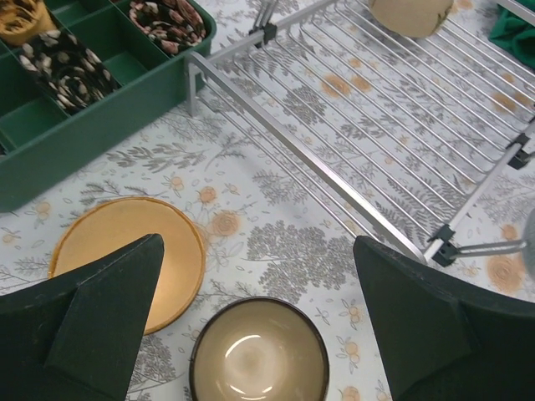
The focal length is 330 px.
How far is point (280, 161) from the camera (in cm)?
39.6
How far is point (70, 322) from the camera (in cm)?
7.9
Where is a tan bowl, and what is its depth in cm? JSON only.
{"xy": [261, 351], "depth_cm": 31.5}
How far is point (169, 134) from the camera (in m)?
0.39
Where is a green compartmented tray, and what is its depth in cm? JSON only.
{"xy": [48, 144], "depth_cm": 27.8}
